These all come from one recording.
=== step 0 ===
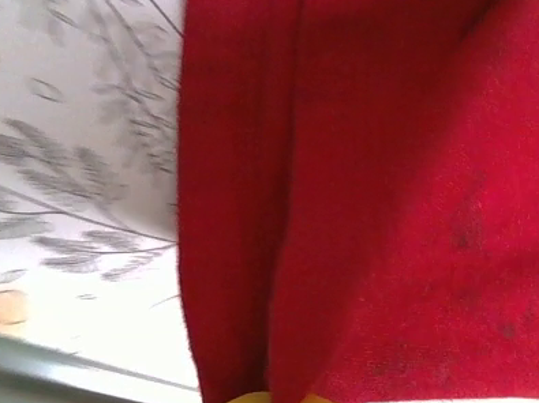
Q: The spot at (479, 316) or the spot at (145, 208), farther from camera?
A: spot at (479, 316)
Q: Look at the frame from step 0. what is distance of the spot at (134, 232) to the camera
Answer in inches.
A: 6.0
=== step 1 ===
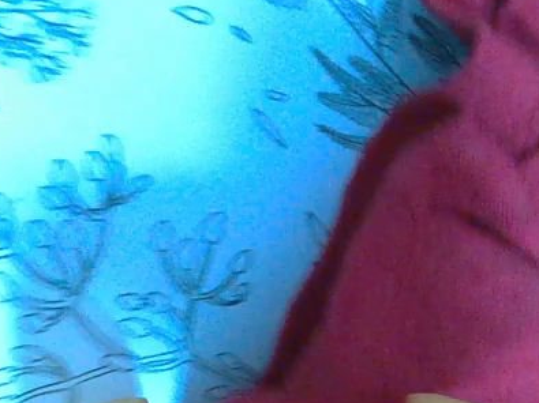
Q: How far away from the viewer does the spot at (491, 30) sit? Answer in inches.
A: 4.3
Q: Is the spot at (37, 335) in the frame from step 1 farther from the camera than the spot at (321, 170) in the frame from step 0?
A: No.
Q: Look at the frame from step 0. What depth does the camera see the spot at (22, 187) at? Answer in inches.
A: 5.6
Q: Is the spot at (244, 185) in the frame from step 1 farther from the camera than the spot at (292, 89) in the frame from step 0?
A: No.
